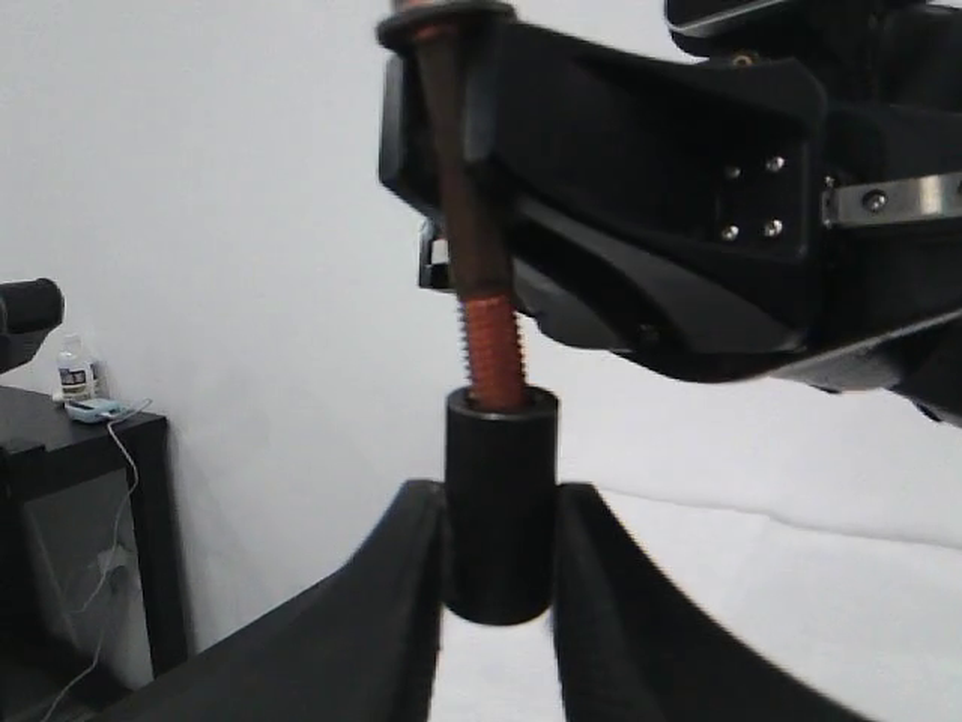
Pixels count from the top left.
(1) Grasp planning: width of the black cylindrical metal sleeve at <502, 455>? Answer in cm. Just the number.
Solution: 1.5
(2) Determine the length of the black cylindrical metal sleeve at <502, 455>. Answer in cm. Just the number.
Solution: 3.1
